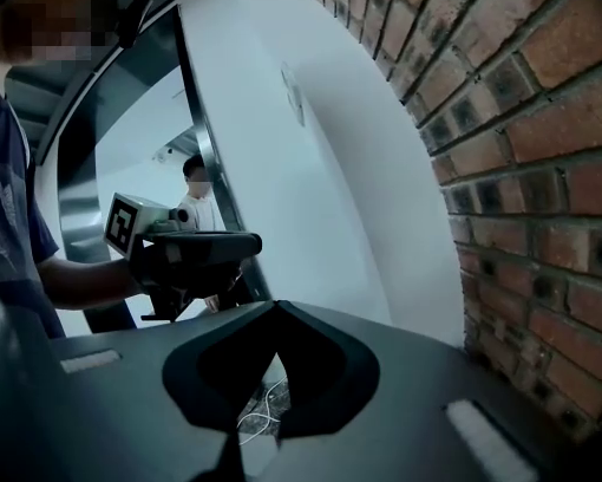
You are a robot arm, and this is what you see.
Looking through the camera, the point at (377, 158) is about 33.4 centimetres away.
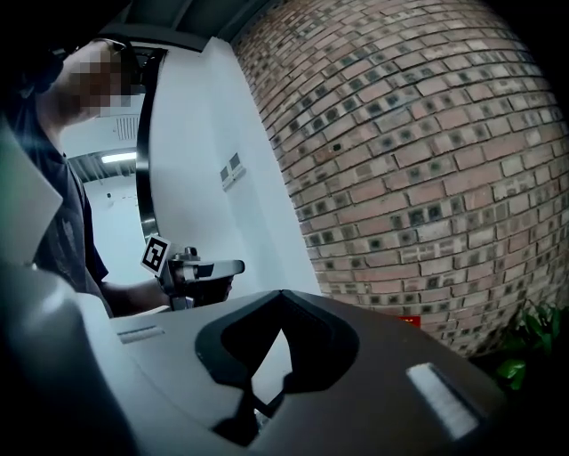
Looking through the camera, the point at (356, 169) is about 39.8 centimetres away.
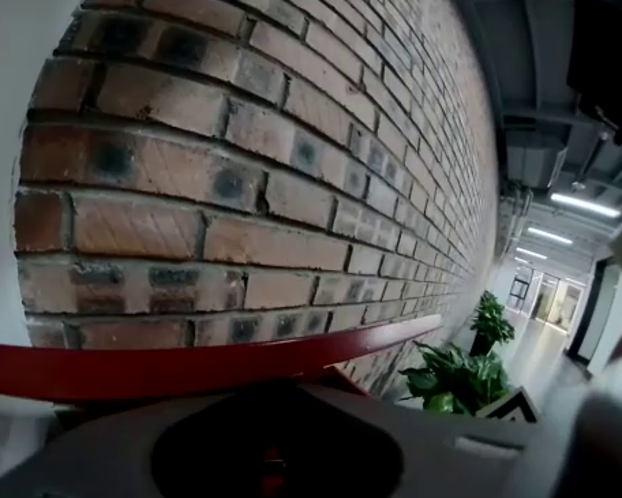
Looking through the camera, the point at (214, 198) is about 19.3 centimetres away.
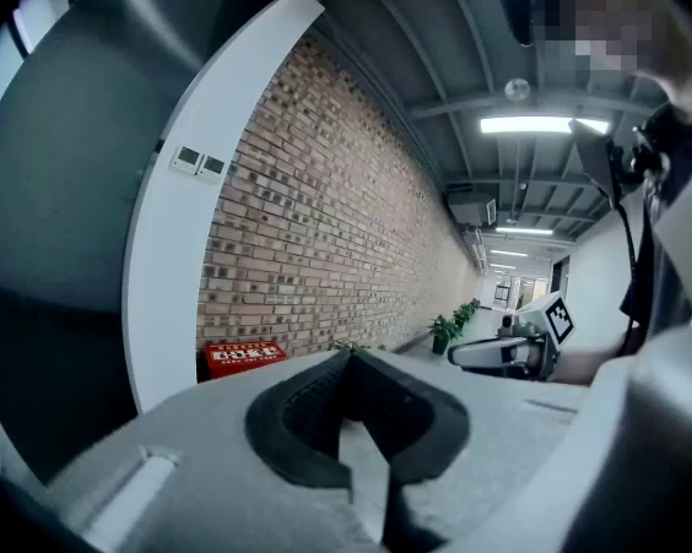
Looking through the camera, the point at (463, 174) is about 238.8 centimetres away.
